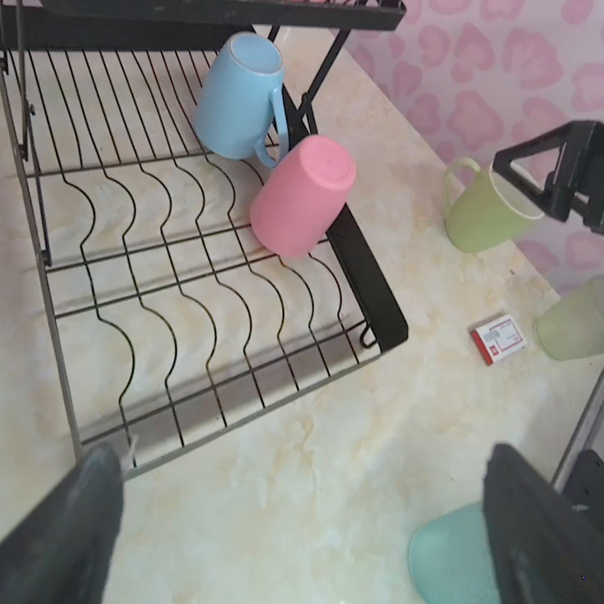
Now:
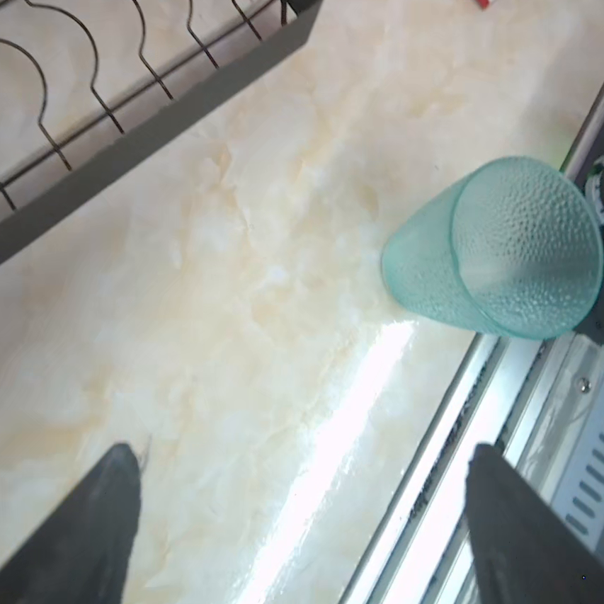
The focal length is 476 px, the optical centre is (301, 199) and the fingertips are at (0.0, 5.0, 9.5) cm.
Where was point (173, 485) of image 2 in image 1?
out of view
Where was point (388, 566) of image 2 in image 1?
out of view
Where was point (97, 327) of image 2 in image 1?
[195, 543]
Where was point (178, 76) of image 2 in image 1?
[297, 358]
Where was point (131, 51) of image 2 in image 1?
[272, 331]
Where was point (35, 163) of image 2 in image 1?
[197, 394]
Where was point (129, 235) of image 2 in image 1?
[234, 469]
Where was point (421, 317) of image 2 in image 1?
out of view
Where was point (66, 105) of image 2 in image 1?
[225, 357]
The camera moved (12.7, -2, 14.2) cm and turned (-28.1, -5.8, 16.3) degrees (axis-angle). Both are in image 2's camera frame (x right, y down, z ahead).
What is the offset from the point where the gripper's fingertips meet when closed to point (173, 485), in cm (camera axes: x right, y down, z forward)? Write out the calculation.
Same point in image 1: out of view, so can't triangulate
Depth ≈ 27.3 cm
Right of the camera ≈ -7.3 cm
Down from the camera ≈ 15.4 cm
Offset = (right, down, depth) - fingertips = (-7.3, 15.4, 27.3) - (0.0, 5.0, 9.5) = (-7.3, 10.4, 17.8) cm
Would the fingertips close on that exact spot? no
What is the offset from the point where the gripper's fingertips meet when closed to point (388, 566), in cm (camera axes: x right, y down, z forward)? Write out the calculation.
Same point in image 1: out of view, so can't triangulate
Depth ≈ 28.6 cm
Right of the camera ≈ 5.3 cm
Down from the camera ≈ 20.7 cm
Offset = (right, down, depth) - fingertips = (5.3, 20.7, 28.6) - (0.0, 5.0, 9.5) = (5.3, 15.7, 19.1) cm
Would the fingertips close on that exact spot? no
